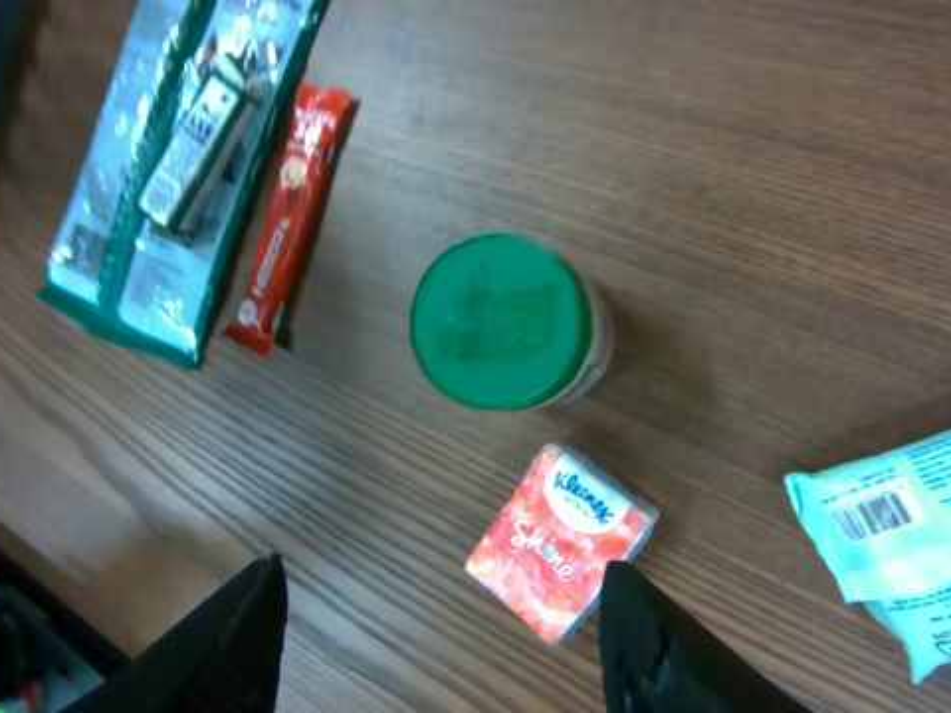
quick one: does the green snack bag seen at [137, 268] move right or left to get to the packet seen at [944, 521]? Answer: right
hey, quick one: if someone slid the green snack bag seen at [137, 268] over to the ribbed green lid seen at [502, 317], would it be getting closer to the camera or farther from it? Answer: closer
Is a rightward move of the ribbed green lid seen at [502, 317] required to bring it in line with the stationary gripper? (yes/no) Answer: No
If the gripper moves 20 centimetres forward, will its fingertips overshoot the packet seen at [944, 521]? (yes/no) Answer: Yes
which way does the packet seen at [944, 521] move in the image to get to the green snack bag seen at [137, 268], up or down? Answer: up
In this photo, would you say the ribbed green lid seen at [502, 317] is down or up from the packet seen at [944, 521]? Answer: up
